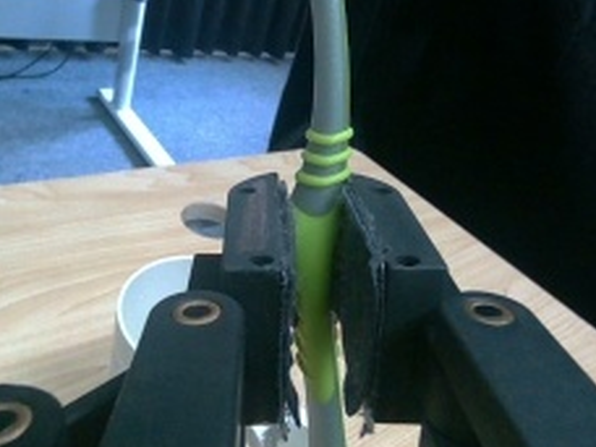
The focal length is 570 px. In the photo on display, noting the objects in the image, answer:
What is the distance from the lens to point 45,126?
5.480 feet

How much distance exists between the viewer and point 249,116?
214.1 centimetres

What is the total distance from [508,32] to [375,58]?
0.34m

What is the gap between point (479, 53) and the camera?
1.41 meters

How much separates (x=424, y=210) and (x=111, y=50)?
2049 millimetres

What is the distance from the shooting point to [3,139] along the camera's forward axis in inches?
60.89

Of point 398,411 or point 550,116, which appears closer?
point 398,411

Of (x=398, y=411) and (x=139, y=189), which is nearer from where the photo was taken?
(x=398, y=411)

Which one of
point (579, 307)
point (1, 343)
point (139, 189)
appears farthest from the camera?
point (579, 307)

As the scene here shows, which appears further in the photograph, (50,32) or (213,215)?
(50,32)

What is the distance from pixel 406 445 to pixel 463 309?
0.963 ft

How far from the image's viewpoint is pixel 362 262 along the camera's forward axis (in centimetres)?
8.5

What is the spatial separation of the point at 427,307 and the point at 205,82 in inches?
91.30

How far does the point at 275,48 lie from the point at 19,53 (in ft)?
3.87

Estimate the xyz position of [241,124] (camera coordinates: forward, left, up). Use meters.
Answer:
(2.063, 0.208, 0.365)

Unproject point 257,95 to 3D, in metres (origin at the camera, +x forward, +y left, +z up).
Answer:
(2.343, 0.171, 0.534)

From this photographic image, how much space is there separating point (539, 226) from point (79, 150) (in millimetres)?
1246

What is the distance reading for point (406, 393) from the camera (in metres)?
0.08

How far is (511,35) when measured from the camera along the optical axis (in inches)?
52.84

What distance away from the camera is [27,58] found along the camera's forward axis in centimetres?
200.3

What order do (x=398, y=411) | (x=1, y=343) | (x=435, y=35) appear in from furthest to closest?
(x=435, y=35) > (x=1, y=343) > (x=398, y=411)

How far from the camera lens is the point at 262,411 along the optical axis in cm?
8.3

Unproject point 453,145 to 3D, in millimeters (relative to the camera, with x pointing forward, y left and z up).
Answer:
(1491, -398, 204)
